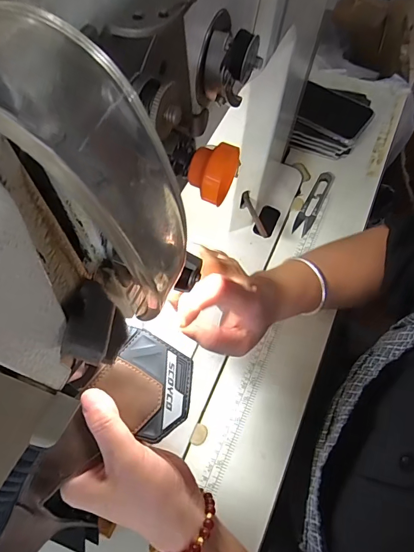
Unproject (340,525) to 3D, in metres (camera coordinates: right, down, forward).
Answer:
(0.096, 0.180, 0.261)

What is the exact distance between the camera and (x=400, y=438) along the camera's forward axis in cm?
26.8

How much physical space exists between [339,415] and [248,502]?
17.0cm

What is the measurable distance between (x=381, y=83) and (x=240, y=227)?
1.262 ft

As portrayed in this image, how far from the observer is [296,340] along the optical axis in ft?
1.564

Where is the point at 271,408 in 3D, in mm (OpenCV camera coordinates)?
(79, 161, 451)

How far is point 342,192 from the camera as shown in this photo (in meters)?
0.578

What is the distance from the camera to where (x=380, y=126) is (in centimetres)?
63.0

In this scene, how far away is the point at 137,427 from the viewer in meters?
0.274

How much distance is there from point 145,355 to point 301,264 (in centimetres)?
19.3

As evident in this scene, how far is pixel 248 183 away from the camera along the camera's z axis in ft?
1.534

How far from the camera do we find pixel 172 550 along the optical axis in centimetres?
25.8

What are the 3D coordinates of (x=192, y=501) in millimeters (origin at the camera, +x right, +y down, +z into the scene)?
(-10, 165, 273)

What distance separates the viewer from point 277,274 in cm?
38.3

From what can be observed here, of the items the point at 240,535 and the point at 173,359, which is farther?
the point at 240,535

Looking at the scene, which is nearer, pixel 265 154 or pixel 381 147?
pixel 265 154

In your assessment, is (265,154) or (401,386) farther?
(265,154)

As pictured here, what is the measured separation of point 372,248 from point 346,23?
40.47 inches

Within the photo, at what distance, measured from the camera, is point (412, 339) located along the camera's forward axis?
0.997ft

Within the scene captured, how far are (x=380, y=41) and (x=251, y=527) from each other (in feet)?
4.415

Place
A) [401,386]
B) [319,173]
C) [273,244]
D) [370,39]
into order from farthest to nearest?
[370,39]
[319,173]
[273,244]
[401,386]

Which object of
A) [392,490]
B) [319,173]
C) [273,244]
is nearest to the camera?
[392,490]
